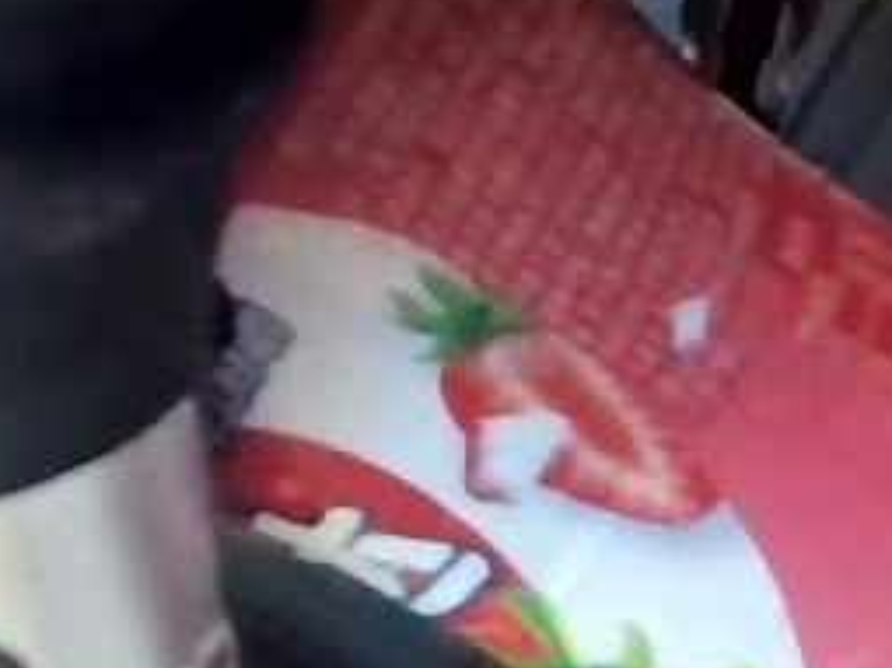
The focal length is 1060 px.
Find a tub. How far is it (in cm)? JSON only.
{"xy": [760, 480], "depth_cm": 8.7}
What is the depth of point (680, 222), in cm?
9.0
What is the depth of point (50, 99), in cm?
5.5
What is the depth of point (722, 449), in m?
0.087
